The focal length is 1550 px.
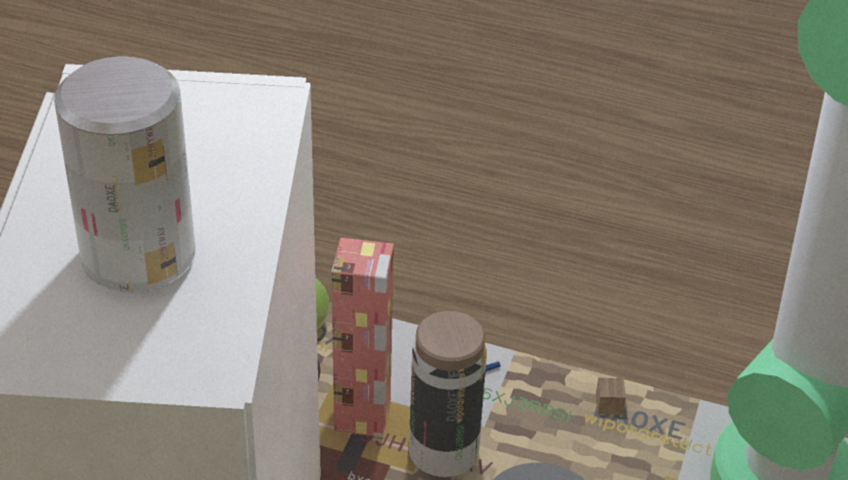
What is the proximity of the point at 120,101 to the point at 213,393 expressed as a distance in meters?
0.162

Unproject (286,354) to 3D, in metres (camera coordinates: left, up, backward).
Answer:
(0.087, -0.072, -0.980)

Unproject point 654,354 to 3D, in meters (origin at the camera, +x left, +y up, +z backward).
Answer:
(-0.335, -0.167, -2.253)

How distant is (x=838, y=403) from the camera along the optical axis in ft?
3.844

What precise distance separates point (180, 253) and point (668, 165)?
1788 millimetres

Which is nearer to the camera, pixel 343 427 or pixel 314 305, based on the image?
pixel 314 305

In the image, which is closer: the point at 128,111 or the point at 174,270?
the point at 128,111

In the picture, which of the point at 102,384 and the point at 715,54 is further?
the point at 715,54

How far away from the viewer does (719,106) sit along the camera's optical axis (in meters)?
2.695

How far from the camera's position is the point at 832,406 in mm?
1167

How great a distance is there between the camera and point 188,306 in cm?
87.2

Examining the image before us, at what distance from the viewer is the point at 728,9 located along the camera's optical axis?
2.917 metres

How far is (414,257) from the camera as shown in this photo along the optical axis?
2.390m

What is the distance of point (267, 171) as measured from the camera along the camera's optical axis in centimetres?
96.0

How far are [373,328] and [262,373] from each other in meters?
0.390

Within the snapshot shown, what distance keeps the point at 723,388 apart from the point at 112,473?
4.849 feet

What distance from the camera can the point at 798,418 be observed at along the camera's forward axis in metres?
1.179
